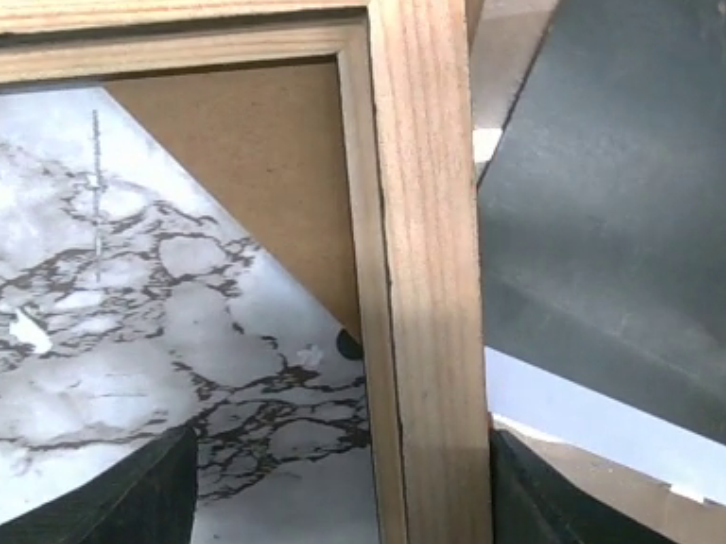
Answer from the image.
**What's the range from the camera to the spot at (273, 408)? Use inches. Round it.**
6 in from the camera.

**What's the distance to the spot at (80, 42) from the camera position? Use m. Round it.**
The spot at (80, 42) sits about 0.13 m away.

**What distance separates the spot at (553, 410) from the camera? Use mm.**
Estimated at 150 mm.

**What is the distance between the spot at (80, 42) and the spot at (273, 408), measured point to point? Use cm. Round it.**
Roughly 8 cm.

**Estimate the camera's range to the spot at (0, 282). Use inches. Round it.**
Somewhere near 6 in.

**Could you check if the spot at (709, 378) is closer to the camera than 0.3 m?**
Yes.

